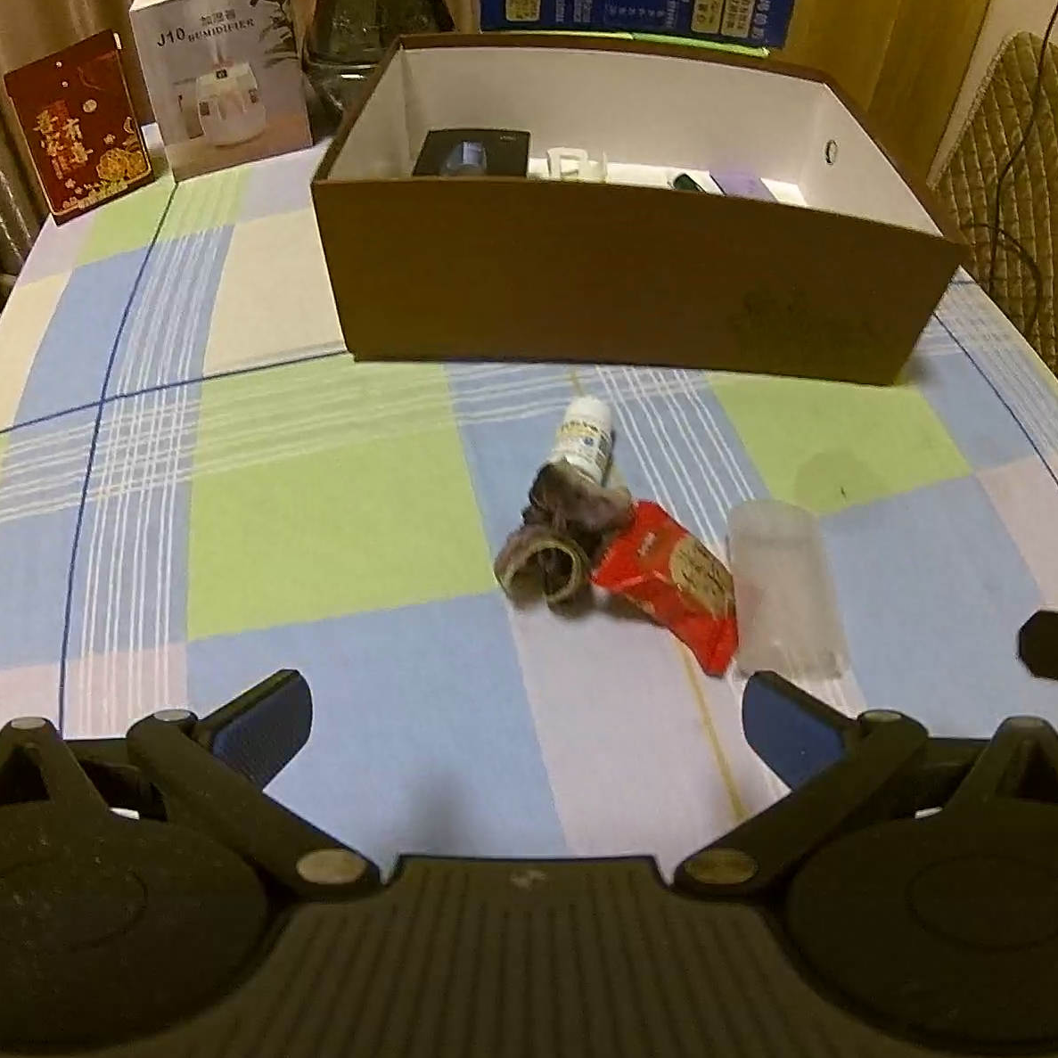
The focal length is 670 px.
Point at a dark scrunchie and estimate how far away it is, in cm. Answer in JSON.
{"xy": [555, 542], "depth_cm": 25.4}
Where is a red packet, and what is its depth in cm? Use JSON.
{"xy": [671, 578], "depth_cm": 26.3}
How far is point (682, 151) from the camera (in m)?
0.484
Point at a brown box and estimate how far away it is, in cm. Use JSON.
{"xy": [631, 279], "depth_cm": 32.1}
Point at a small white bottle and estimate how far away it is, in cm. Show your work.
Pixel: (584, 430)
Opposite edges: (557, 429), (613, 446)
Apparent span = √((613 - 557)² + (446 - 429)²) = 59 px
Physical span ≈ 2.9 cm
Distance from the camera = focal length · physical span / apparent span = 670 · 2.9 / 59 = 32.9 cm
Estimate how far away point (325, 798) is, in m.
0.242
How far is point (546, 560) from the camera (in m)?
0.263
